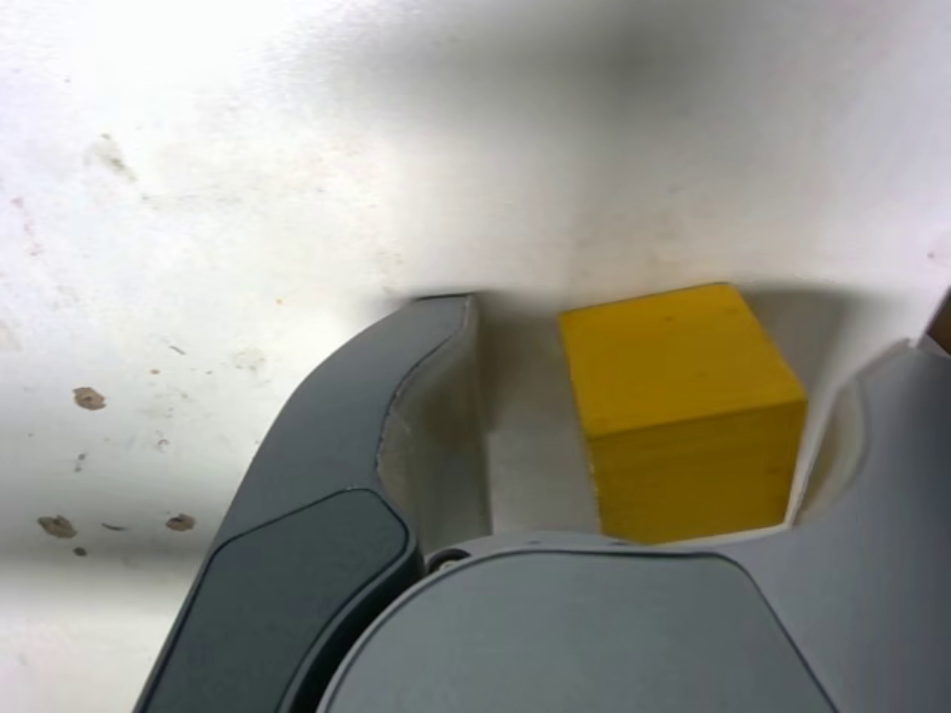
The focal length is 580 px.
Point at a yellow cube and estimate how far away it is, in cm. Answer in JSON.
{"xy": [691, 404], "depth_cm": 10.7}
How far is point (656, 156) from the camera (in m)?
0.115
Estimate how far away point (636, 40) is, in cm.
10.1
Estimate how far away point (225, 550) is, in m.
0.071
